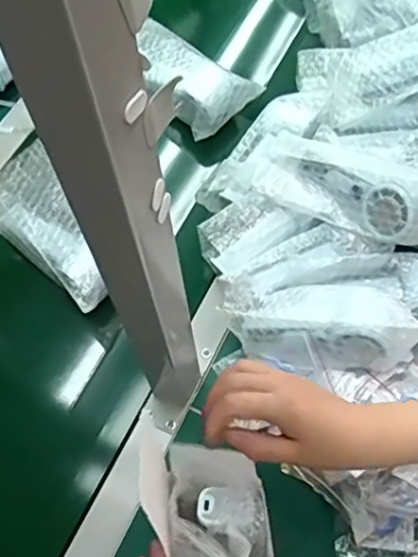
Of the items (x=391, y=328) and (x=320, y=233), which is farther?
(x=320, y=233)

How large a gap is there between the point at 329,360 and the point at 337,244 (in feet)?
0.435

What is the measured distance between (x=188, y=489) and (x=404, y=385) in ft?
0.796

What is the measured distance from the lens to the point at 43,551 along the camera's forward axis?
1.151 metres

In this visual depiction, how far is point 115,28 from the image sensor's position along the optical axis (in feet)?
0.769

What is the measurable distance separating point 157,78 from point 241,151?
168 mm

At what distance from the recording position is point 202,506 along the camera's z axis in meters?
0.392

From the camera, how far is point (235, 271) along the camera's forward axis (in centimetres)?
60.3

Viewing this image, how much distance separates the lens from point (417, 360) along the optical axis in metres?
0.567

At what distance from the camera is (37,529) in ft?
3.801

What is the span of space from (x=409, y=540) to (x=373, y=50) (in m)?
0.524

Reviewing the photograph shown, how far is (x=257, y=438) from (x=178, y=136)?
0.530 m

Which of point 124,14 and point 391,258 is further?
point 391,258

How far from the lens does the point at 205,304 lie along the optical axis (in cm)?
62.0

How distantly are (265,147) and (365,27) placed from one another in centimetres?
25.1

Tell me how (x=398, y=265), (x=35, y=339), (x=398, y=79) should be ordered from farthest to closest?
(x=35, y=339)
(x=398, y=79)
(x=398, y=265)

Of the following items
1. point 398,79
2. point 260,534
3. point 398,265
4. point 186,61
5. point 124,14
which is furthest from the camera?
point 186,61

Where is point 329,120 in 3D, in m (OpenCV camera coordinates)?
(0.146, -0.188, 0.697)

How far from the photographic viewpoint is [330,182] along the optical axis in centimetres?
60.9

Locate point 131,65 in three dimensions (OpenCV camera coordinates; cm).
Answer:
(-3.2, -8.9, 25.5)

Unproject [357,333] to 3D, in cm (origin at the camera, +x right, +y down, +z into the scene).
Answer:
(13.4, 4.9, 50.7)

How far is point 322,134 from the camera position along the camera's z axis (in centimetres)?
66.7

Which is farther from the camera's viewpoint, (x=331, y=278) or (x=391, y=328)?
(x=331, y=278)
